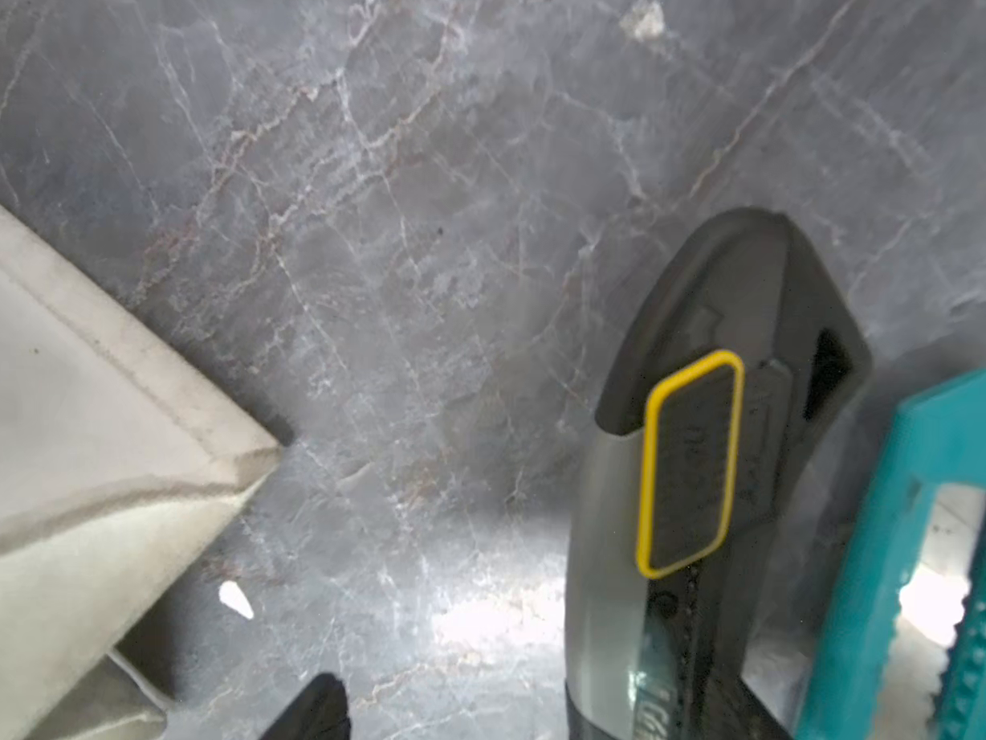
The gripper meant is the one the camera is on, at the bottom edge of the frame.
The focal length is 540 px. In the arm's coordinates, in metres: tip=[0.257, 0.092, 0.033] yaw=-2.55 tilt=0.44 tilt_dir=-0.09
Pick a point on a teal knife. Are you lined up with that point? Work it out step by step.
Teal knife: pixel (943, 601)
Going straight down, the gripper lands at: (560, 621)
Gap right in the picture ≈ 0.067 m
Gap up in the picture ≈ 0.020 m
Picture right, in the arm's axes = (cos(yaw), sin(yaw)) = (cos(-2.55), sin(-2.55)) = (-0.830, -0.558)
Picture up, in the arm's axes = (-sin(yaw), cos(yaw)) = (0.558, -0.830)
Move = gap right × picture right + gap up × picture up = 0.067 × (-0.830, -0.558) + 0.020 × (0.558, -0.830) = (-0.044, -0.054) m
Target = tip + move = (0.257, 0.092) + (-0.044, -0.054) = (0.213, 0.038) m
Length of the move = √((-0.044)² + (-0.054)²) = 0.070 m
Lined up (within 0.02 m)? 0.070 ≥ 0.02, so no
